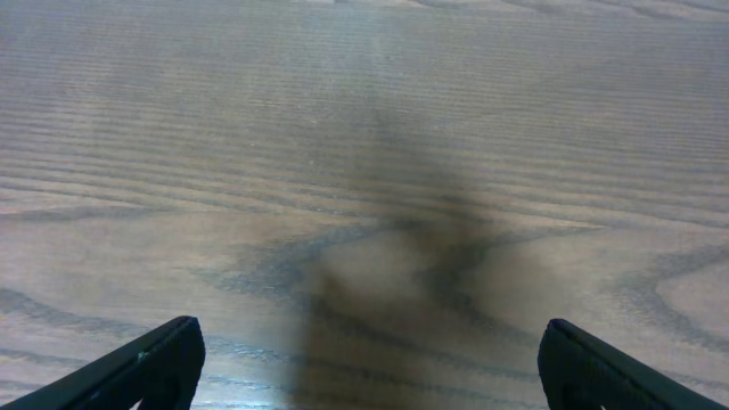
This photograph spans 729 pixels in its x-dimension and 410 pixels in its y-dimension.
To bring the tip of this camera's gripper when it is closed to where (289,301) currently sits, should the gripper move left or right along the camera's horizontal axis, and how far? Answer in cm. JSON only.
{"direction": "left", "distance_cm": 4.0}

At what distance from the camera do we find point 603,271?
20.5 cm

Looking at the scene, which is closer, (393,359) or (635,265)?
(393,359)

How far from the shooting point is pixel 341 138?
0.24 meters

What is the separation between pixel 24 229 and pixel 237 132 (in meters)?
0.13

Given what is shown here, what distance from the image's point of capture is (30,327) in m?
0.19

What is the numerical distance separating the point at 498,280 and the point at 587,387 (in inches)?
5.10

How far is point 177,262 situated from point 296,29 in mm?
185

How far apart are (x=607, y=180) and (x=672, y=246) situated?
5.1 cm

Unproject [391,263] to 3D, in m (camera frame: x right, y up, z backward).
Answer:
(0.013, -0.032, -0.204)

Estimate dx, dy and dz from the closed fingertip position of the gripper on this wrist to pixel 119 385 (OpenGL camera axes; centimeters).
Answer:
(-4.4, 0.1, 2.9)

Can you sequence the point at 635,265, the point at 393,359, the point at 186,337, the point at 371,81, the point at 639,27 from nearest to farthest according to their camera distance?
the point at 186,337 → the point at 393,359 → the point at 635,265 → the point at 371,81 → the point at 639,27

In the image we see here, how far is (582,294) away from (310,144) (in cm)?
17.9

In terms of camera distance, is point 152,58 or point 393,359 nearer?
point 393,359

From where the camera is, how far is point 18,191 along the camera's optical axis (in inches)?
8.50

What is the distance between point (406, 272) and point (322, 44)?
17.5 cm

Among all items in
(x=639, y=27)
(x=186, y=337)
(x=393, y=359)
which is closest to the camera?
(x=186, y=337)

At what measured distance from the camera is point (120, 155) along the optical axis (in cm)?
22.7

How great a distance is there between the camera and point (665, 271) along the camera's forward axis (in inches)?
8.10

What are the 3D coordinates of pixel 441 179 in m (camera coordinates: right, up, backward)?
(0.045, 0.016, -0.226)

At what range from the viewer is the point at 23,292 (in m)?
0.19

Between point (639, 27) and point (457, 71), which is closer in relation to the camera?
point (457, 71)

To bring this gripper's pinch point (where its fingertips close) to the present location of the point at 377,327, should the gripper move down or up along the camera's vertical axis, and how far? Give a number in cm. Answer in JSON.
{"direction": "down", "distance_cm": 2.9}

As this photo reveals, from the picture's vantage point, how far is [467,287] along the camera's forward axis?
0.655 ft

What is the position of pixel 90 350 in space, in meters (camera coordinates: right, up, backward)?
(-0.138, -0.072, -0.182)

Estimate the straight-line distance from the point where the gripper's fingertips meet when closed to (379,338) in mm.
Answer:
99

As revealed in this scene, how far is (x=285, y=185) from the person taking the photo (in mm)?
222
